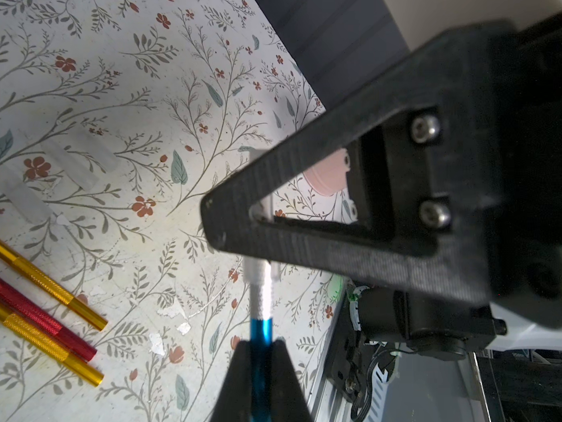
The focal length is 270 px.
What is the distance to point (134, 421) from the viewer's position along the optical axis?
6.95 inches

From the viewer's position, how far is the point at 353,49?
46.9cm

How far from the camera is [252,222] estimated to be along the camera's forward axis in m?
0.073

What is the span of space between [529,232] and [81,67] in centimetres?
29.0

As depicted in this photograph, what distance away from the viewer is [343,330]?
347mm

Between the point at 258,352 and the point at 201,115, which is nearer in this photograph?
the point at 258,352

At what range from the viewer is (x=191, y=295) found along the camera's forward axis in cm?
22.7

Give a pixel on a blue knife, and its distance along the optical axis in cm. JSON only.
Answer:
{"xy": [259, 377], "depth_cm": 8.0}

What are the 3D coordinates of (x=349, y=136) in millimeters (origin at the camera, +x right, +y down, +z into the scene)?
(17, -18, 69)

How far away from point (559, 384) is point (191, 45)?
2.628ft

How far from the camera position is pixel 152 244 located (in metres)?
0.214

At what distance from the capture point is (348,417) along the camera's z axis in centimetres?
32.0

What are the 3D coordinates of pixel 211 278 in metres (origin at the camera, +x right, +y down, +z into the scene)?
(-0.065, 0.057, 0.244)

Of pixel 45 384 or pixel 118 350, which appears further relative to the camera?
pixel 118 350

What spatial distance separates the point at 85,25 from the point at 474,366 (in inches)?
29.89

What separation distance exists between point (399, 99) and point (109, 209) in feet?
0.685

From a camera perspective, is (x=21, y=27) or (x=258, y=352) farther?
(x=21, y=27)

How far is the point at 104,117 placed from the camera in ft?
0.693
